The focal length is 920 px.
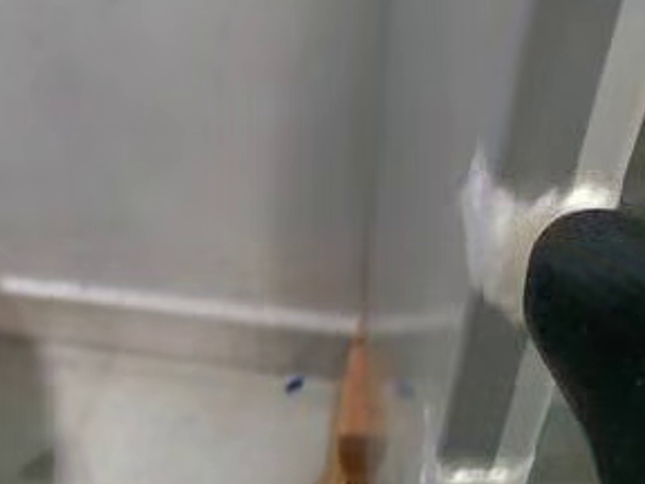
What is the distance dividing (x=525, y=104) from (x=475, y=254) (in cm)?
5.1

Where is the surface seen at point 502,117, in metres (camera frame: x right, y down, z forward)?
(0.042, -0.029, 0.223)

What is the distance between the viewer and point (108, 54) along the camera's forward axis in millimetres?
750

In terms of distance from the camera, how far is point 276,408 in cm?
95.8

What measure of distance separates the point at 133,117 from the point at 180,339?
11.07 inches

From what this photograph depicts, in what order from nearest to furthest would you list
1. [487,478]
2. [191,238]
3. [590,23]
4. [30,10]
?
[590,23] < [487,478] < [30,10] < [191,238]

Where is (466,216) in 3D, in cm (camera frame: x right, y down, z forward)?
(3.9, -0.7, 26.2)

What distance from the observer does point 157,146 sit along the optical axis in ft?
2.656

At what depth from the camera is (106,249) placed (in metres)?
0.904

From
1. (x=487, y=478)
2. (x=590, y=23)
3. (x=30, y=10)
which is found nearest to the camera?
(x=590, y=23)

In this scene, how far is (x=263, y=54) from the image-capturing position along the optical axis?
2.424ft

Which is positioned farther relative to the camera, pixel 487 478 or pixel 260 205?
pixel 260 205

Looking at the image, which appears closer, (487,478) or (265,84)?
(487,478)

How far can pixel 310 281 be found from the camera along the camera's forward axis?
90.6 cm

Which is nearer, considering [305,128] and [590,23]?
[590,23]

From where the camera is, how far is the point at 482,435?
1.019 feet

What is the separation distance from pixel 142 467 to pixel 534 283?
85.8 centimetres

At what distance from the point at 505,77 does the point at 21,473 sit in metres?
0.806

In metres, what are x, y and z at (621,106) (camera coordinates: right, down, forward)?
(0.068, -0.031, 0.218)

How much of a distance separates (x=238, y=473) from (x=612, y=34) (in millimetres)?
769

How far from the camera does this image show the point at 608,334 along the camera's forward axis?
0.295 ft

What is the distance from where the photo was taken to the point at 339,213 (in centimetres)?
84.5

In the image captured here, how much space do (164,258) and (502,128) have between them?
2.329ft
